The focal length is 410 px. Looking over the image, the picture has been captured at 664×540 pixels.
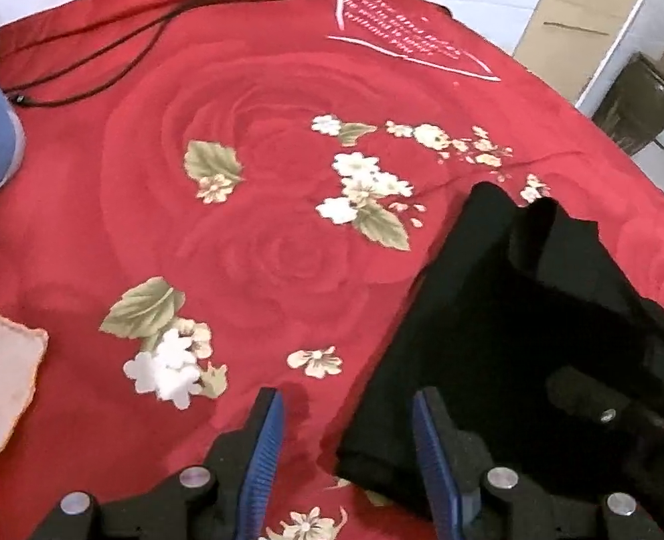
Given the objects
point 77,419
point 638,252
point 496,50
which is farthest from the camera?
point 496,50

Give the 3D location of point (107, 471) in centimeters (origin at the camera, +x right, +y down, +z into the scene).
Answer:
(-10.1, 8.8, 14.8)

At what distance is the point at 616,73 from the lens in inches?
55.07

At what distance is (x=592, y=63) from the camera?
1213 mm

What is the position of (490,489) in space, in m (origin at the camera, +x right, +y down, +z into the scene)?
(0.031, 0.043, 0.069)

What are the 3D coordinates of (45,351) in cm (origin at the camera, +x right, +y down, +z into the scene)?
(-14.5, 3.9, 16.8)

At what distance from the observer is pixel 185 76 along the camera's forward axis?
290mm

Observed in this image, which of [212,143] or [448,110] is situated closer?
[212,143]

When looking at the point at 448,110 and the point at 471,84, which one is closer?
the point at 448,110

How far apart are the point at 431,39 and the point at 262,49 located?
0.216m

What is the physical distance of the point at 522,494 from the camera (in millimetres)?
66

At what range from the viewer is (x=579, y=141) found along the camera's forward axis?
0.392 meters

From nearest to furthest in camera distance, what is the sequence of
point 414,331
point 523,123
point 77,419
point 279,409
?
point 279,409
point 77,419
point 414,331
point 523,123

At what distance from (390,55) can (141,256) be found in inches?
12.12

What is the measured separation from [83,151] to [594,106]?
2036 mm

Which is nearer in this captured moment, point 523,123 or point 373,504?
point 373,504

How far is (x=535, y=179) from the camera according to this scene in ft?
1.016

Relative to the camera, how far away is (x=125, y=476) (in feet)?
0.488

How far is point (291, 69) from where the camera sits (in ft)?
1.050

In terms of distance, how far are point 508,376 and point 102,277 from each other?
0.221 m

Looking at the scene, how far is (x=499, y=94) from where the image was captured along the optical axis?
382mm

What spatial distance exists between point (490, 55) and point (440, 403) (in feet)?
1.807

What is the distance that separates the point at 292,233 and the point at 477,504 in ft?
0.609
